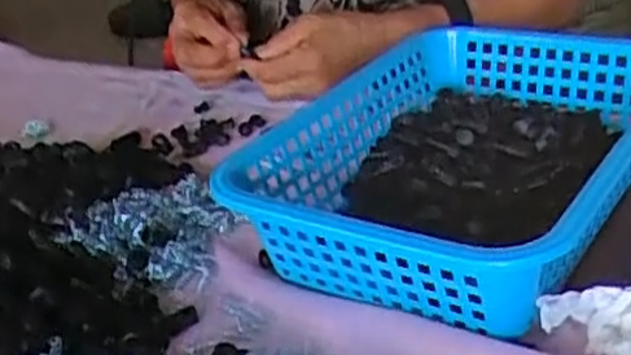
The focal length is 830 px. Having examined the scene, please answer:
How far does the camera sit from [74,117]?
891 millimetres

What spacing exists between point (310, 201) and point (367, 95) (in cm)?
10.5

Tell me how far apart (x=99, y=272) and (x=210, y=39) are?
12.48 inches

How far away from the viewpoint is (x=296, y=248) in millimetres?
488

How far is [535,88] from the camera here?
65.7cm

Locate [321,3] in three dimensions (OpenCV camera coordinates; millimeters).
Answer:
(7, -185, 888)

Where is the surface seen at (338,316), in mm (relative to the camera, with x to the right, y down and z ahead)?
(14, 81, 485)

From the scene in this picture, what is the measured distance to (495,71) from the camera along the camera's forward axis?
681mm

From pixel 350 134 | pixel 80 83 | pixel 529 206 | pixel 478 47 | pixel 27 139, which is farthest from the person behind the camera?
pixel 80 83

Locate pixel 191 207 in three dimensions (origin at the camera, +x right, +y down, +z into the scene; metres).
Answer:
(-0.089, 0.022, 0.601)

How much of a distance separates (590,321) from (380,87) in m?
0.266

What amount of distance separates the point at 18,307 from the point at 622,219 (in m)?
0.367

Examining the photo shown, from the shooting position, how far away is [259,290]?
0.521 meters

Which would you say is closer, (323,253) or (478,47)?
(323,253)

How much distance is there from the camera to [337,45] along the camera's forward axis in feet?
2.537

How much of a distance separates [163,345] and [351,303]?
111 mm

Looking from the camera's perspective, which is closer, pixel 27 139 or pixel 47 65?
pixel 27 139

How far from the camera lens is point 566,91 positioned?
0.643 m

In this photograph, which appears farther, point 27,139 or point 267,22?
point 267,22

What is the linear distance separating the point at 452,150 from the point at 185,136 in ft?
0.881

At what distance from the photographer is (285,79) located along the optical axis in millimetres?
777

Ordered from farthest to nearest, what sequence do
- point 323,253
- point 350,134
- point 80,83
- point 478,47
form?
point 80,83
point 478,47
point 350,134
point 323,253

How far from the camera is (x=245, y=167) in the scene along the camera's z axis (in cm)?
51.0
